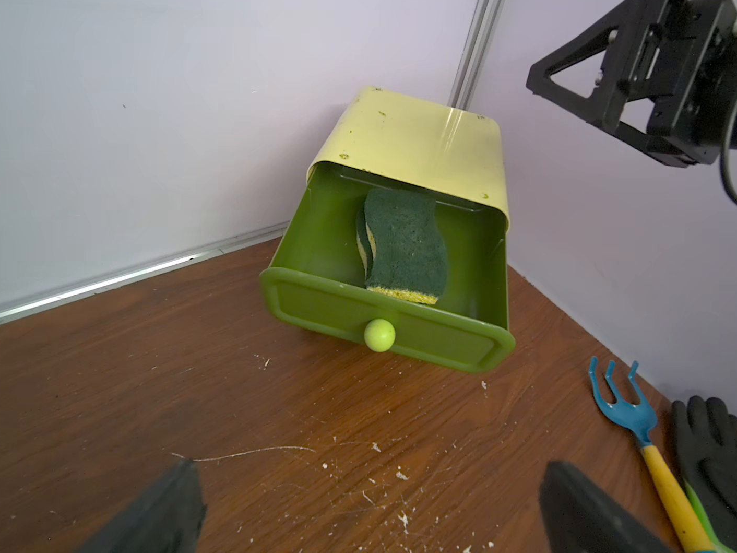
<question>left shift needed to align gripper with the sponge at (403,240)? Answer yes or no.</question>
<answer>no</answer>
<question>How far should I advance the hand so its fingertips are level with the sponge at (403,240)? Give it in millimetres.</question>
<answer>237 millimetres or so.</answer>
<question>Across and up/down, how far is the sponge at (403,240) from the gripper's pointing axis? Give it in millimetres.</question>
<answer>Shift 33 millimetres to the right and 41 millimetres down.</answer>
